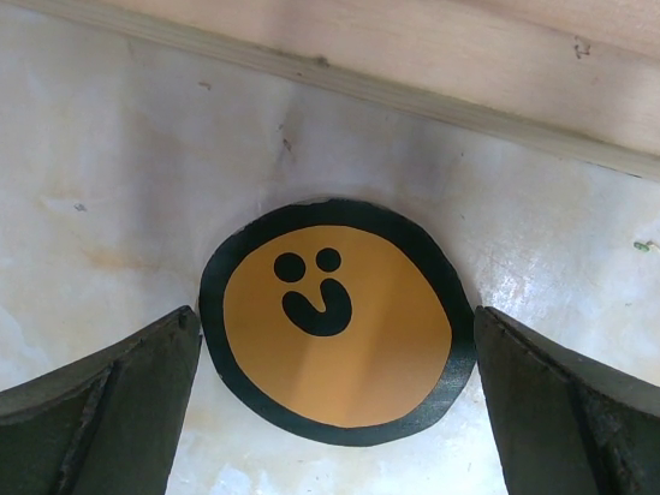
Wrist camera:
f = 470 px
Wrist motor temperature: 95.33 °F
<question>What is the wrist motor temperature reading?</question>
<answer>The wrist motor temperature reads 95.33 °F.</answer>
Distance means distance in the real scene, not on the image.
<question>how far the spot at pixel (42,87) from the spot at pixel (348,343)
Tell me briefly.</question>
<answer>approx 12.0 cm</answer>
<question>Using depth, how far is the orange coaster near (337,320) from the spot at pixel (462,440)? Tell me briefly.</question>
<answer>6.3 cm</answer>
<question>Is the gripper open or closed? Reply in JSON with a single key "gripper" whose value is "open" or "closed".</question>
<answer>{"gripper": "open"}</answer>
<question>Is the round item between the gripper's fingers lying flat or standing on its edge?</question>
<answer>Lying flat</answer>
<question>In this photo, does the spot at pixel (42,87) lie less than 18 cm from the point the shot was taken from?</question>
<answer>yes</answer>
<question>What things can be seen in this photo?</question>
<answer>A round orange disc with a dark border and a simple black face-like design, a pale stained surface, a piece of light wood, and two dark gripper fingers.</answer>
